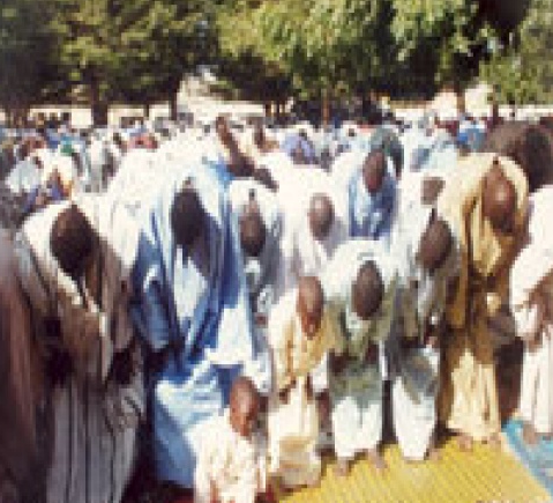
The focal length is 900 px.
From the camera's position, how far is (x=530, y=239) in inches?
205

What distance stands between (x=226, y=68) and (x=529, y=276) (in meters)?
21.4

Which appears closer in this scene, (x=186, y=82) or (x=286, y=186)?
(x=286, y=186)

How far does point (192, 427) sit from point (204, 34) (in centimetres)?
2203

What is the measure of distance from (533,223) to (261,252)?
1684 mm

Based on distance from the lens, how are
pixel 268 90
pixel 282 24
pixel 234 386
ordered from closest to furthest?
1. pixel 234 386
2. pixel 282 24
3. pixel 268 90

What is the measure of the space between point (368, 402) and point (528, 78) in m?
7.01

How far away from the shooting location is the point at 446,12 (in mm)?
10322

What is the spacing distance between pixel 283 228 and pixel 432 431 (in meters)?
1.65

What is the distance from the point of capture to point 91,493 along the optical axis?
4596mm

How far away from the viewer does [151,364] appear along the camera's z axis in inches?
197

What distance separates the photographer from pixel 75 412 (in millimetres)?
4605

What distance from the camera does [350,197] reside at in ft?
22.0

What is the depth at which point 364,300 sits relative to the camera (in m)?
4.69

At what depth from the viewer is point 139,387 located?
4738mm

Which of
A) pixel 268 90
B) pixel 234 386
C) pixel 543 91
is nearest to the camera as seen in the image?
pixel 234 386

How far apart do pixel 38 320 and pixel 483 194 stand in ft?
8.52

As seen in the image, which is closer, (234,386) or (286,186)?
(234,386)

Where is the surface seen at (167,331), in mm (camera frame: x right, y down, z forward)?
(-588, 432, 4877)

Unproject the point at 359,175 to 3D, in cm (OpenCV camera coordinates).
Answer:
(63, -58, 675)

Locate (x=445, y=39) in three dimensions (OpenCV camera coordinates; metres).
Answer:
(2.04, -2.56, 10.77)

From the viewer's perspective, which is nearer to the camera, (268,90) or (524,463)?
(524,463)

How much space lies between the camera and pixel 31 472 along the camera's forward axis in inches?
166
